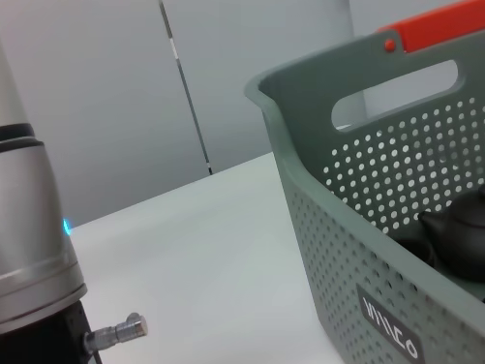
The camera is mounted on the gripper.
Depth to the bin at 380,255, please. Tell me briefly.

About 23.5cm from the camera.

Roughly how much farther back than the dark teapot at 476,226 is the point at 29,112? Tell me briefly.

I'd say 31.1cm.

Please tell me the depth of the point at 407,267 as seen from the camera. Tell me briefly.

It's about 22.2cm away.

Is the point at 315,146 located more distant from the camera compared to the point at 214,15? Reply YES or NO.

NO

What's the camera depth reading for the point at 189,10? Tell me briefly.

About 73.1cm from the camera.

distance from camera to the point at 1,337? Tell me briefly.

That's 26.4cm.

